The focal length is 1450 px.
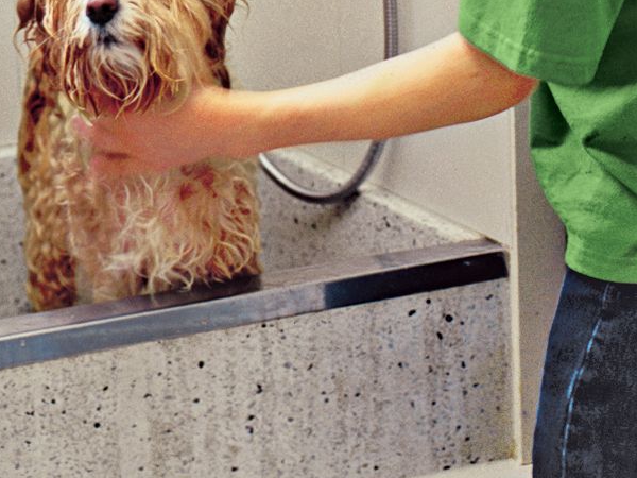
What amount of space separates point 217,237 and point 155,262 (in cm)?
8

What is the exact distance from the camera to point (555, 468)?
1.22 metres

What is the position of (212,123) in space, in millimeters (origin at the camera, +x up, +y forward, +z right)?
(106, 1334, -97)

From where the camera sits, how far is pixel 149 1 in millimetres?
1414

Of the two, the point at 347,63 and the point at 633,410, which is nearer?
the point at 633,410

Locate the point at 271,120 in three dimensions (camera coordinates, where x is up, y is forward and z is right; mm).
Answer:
(104, 1270, -41)

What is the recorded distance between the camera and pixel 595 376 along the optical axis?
1180 mm

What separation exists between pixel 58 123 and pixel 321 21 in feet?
1.20

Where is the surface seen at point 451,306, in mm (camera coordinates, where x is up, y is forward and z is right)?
(-80, 1702, 157)

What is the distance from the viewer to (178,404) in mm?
1576

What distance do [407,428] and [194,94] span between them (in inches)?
21.2

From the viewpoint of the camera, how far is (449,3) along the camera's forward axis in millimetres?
1737

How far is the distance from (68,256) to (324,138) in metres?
0.56

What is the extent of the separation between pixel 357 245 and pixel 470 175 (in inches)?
8.2

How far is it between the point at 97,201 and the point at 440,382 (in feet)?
1.50

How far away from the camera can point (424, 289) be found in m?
1.68

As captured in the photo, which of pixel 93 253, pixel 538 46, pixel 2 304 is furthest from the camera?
pixel 2 304

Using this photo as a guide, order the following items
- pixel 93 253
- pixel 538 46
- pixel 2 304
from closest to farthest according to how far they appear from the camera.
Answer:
pixel 538 46
pixel 93 253
pixel 2 304

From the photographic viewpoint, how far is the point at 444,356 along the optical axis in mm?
1712

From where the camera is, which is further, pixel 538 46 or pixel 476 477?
pixel 476 477

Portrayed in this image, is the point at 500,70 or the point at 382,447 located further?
the point at 382,447

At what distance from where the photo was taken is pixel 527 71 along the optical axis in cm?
104

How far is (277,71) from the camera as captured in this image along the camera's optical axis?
167 cm
